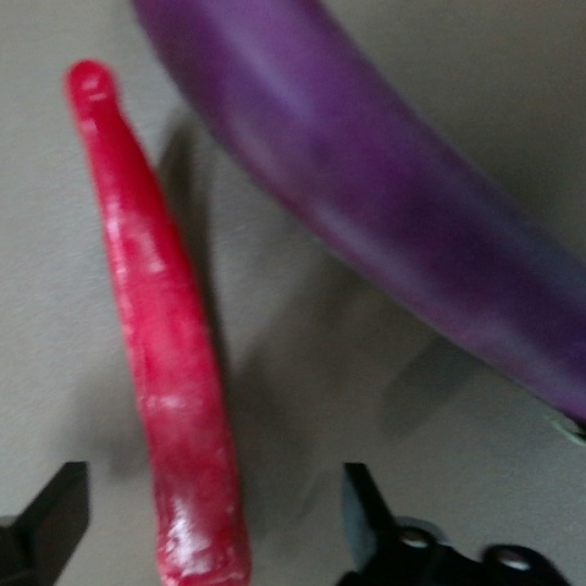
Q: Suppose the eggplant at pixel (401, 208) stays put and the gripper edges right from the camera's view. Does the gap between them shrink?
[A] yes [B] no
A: [A] yes
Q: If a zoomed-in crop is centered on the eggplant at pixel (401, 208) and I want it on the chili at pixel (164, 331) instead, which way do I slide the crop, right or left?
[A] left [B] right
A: [A] left
